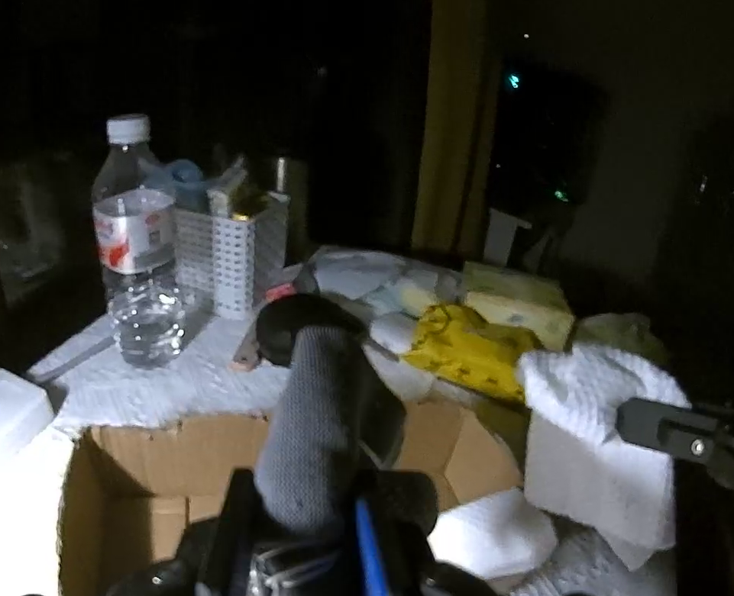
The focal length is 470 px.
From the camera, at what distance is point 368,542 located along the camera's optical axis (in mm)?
85

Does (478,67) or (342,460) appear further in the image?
(478,67)

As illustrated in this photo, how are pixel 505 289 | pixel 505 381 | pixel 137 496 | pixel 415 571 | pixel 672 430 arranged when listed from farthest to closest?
pixel 505 289
pixel 505 381
pixel 137 496
pixel 672 430
pixel 415 571

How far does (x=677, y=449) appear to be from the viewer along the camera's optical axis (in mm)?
145

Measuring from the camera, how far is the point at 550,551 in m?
0.220

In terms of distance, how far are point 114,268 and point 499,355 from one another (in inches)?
13.46

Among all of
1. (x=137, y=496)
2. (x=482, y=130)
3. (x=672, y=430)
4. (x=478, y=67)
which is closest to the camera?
(x=672, y=430)

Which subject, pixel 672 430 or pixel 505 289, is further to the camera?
pixel 505 289

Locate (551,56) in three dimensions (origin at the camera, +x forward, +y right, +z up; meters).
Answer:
(1.685, 0.799, 1.033)

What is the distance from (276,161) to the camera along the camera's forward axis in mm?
536

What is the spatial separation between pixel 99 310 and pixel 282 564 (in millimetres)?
464

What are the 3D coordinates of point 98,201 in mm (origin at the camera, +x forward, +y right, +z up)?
(318, -205, 83)

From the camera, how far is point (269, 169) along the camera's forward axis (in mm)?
538

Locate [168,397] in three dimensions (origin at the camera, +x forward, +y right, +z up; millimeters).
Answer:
(366, -168, -82)

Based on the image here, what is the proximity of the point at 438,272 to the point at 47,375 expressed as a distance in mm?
433

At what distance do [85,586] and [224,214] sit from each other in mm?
345

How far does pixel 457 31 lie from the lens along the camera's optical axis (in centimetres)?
72.5

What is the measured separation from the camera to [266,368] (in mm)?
423

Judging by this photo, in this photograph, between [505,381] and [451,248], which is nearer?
[505,381]

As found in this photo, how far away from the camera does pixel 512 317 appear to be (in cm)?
47.5

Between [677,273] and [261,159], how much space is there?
6.742 ft

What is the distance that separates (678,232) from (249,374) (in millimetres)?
2137

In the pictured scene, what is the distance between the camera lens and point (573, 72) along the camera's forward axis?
1691mm
